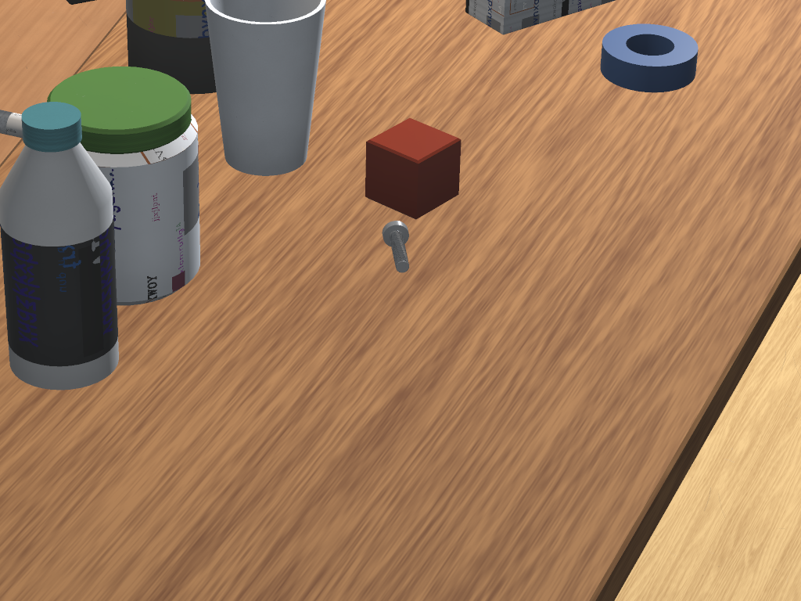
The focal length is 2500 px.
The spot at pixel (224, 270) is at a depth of 1.43 m.
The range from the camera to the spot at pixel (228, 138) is 1.52 m.
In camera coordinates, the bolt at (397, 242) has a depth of 1.44 m.
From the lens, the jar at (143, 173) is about 1.34 m away.
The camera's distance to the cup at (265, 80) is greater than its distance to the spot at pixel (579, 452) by 0.19 m.
